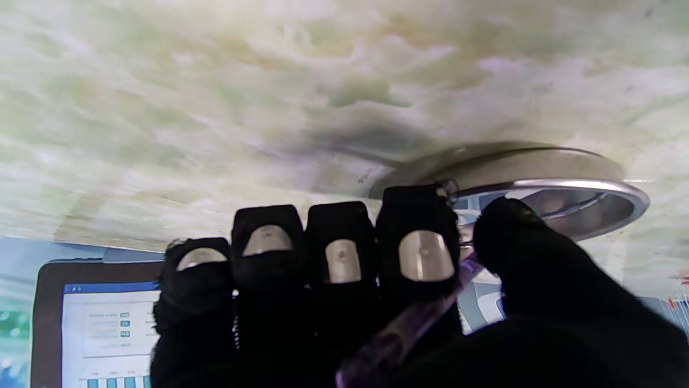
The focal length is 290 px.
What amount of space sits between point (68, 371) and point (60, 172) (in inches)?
14.99

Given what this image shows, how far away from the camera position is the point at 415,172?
0.153 metres

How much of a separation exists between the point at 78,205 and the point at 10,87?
157mm

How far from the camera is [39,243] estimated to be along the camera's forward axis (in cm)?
43.1

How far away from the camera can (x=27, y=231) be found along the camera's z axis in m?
0.318

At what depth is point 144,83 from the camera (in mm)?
102

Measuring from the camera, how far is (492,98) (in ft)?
0.336

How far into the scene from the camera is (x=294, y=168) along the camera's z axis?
0.157 m

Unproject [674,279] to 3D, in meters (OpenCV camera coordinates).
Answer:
(0.502, 0.128, 0.433)

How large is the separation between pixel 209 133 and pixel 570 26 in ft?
0.429

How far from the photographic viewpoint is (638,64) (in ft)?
0.281

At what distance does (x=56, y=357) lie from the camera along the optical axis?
38.6 centimetres

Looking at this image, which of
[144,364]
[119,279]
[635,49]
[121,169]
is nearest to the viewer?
[635,49]

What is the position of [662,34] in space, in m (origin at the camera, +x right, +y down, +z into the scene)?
(0.085, -0.043, 0.076)

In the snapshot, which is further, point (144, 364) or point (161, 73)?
point (144, 364)

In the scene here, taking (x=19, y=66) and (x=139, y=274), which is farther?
(x=139, y=274)

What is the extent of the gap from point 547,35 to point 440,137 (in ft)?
0.167
